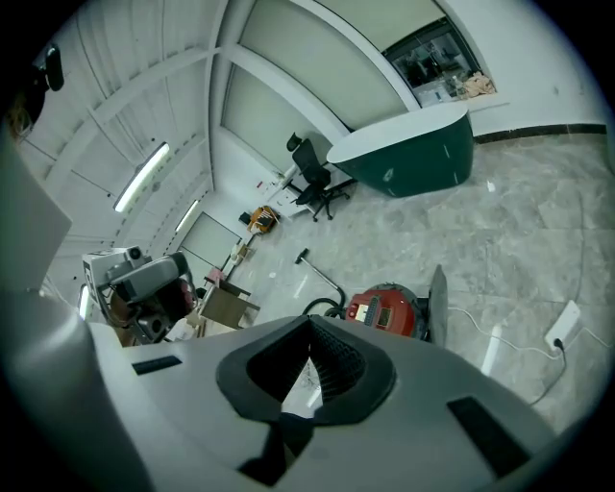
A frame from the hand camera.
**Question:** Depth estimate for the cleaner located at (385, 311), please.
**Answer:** 0.43 m.

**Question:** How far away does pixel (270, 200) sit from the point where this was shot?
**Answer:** 2.88 m.

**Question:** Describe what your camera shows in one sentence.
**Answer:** A fisheye view past a pale gripper body shows a bright room with a grey tiled floor, a red machine with a hose, a dark green bathtub-like object, a black office chair and a white power strip.

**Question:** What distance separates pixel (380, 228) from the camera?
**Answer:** 1.23 m.

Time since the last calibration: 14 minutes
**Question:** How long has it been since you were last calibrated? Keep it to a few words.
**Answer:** 14 minutes

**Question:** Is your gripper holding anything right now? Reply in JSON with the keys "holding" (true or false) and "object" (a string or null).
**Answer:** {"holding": false, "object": null}

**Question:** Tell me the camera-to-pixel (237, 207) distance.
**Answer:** 5.68 m.

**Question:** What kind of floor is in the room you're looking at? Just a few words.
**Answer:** Shiny grey marble-look tiles

